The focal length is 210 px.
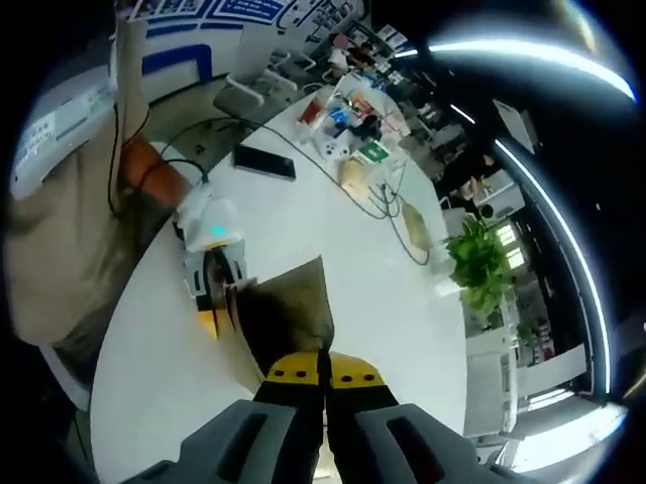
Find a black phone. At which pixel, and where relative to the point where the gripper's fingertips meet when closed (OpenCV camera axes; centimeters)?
(264,161), offset (-17.1, -26.4, 34.0)

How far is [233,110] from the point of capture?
97.2cm

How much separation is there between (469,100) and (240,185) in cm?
570.9

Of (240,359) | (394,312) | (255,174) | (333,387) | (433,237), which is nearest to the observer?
(333,387)

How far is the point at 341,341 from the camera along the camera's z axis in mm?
410

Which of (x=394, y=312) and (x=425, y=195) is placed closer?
(x=394, y=312)

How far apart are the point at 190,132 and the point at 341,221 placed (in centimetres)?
148.7

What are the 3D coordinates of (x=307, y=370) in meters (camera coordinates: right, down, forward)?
(-0.011, 0.053, 0.082)

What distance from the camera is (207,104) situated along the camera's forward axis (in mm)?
1392

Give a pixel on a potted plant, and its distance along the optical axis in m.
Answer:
[474,262], 0.628 m

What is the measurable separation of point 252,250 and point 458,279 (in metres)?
0.692

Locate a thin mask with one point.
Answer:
(304,303)

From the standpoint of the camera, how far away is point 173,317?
233 mm

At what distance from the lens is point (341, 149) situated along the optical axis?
676 mm

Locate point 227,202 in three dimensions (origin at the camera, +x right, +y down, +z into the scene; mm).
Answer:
(-123, -55, 228)

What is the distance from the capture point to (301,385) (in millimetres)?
72

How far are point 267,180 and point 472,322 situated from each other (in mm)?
3834

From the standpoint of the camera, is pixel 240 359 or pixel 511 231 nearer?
pixel 240 359

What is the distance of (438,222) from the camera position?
123.2cm

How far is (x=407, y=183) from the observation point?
1132mm
